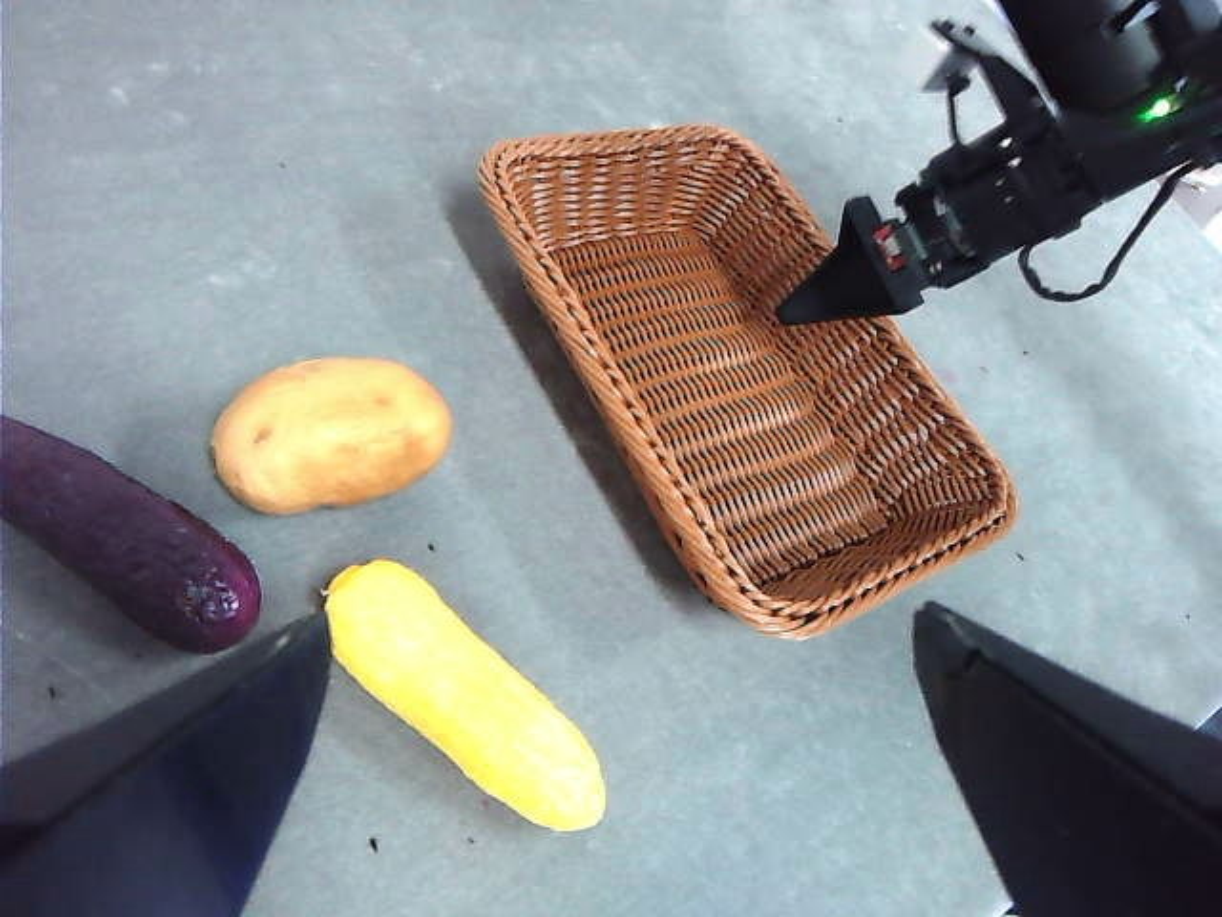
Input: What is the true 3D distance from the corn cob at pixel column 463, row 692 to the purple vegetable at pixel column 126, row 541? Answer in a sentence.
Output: A string stretched from the corn cob at pixel column 463, row 692 to the purple vegetable at pixel column 126, row 541 would measure 13.0 centimetres.
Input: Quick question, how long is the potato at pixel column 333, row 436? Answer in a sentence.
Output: The maximum extent of the potato at pixel column 333, row 436 is roughly 9.5 centimetres.
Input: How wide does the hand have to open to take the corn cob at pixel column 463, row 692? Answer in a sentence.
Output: The width of the corn cob at pixel column 463, row 692 is 4.0 centimetres.
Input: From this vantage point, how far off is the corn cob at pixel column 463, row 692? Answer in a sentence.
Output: The camera is separated from the corn cob at pixel column 463, row 692 by 32.2 centimetres.
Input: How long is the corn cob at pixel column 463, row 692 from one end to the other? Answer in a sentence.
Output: The estimated length of the corn cob at pixel column 463, row 692 is 13.7 centimetres.
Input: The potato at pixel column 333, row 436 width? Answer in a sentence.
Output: To grasp the potato at pixel column 333, row 436, the gripper must open about 6.2 centimetres.
